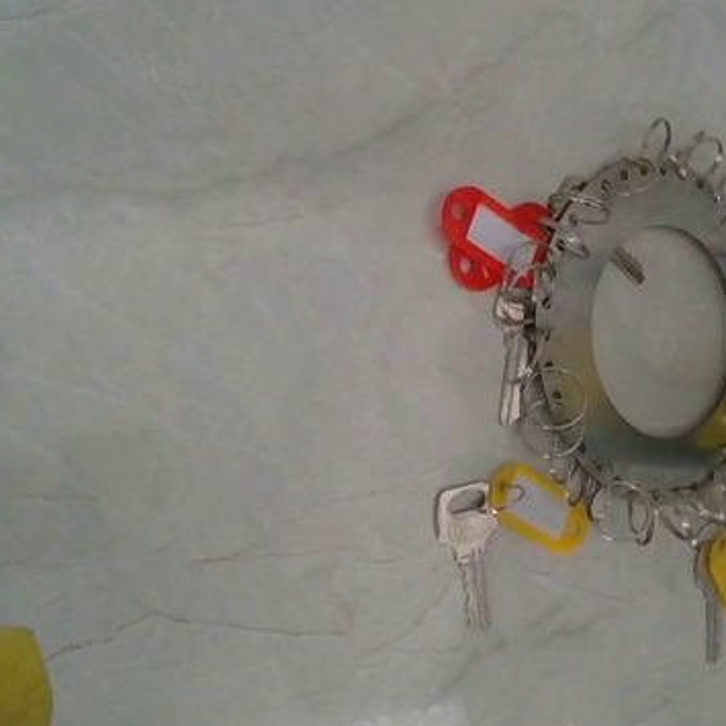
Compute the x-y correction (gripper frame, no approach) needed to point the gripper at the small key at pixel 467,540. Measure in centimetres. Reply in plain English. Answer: The alignment correction needed for the small key at pixel 467,540 in the end effector's frame is 0.9 cm to the right and 10.4 cm down.
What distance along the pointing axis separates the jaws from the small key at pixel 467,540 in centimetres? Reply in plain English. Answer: 15.4 cm more.
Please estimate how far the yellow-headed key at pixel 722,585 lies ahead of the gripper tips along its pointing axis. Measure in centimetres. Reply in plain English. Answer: It's 19.6 cm.
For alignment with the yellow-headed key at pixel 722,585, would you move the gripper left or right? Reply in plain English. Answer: Should be right.
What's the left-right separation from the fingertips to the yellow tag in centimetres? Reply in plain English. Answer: Maybe 3.5 cm to the right.
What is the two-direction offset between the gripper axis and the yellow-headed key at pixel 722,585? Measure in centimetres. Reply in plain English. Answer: Move 12.0 cm to the right and 16.3 cm down.
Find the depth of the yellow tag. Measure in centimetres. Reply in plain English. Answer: Roughly 29.1 cm from the viewpoint.
